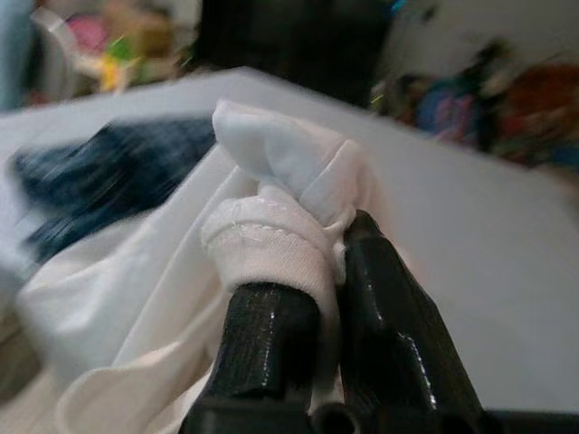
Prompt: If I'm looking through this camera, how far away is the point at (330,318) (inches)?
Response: 2.5in

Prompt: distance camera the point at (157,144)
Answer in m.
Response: 0.295m

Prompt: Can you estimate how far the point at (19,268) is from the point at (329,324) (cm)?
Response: 25.8cm

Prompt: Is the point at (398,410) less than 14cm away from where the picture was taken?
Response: Yep

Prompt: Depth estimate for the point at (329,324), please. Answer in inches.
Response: 2.5in

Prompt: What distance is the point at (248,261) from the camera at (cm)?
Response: 6.5cm

